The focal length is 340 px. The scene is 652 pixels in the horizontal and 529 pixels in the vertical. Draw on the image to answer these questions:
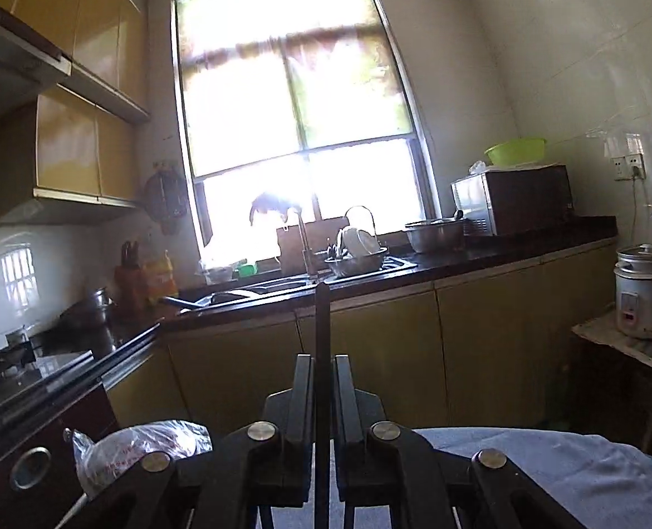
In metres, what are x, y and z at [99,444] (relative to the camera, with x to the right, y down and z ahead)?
(-0.258, 0.205, 0.287)

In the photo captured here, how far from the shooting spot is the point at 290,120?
5.116 feet

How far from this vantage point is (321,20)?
1.50m

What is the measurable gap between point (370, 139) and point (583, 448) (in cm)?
153.9

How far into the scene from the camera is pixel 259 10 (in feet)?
4.84

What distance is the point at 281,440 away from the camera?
7.5 centimetres

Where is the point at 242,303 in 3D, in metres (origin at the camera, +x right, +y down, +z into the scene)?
(-0.255, 0.119, 1.021)

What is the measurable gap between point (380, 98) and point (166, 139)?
1080 millimetres

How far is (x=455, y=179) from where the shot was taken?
1.53 meters

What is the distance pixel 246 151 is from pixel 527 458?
160.0 centimetres

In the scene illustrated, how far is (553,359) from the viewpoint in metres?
1.02

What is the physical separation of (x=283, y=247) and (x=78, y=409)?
1.12 metres

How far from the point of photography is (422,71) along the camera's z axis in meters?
1.50

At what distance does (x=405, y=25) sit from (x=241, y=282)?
5.225 ft

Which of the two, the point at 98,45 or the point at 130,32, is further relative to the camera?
the point at 130,32

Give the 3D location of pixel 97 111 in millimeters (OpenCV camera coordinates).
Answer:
(-951, -653, 1095)

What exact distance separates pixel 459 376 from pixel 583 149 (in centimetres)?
107.4

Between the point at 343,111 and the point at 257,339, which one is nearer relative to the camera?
the point at 257,339

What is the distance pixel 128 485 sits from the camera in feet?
0.17

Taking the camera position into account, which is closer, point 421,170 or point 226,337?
point 226,337

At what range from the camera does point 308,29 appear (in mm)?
1503
